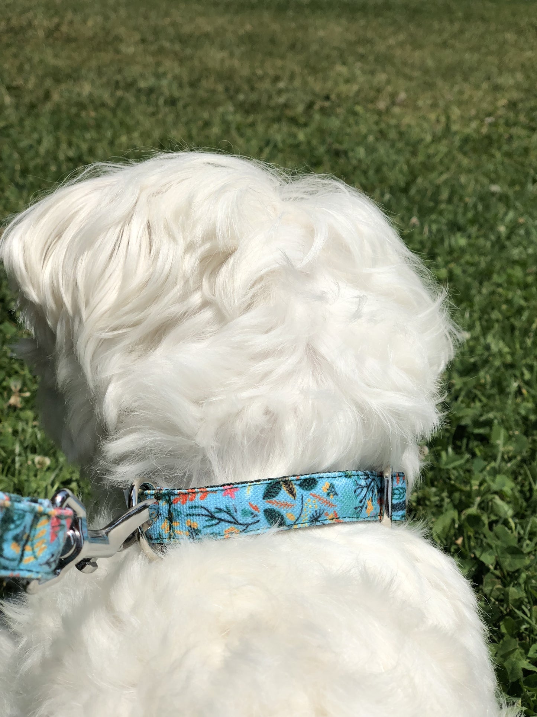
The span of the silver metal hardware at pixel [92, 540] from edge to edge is 1.1 inches.
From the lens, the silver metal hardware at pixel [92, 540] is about 13.5 inches away.
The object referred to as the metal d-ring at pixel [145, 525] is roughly 1.1 inches long.
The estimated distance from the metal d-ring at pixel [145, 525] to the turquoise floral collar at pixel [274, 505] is 1.8 inches.
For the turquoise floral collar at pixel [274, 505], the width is 0.7 inches.
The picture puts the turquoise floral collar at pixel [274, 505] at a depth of 13.9 inches.
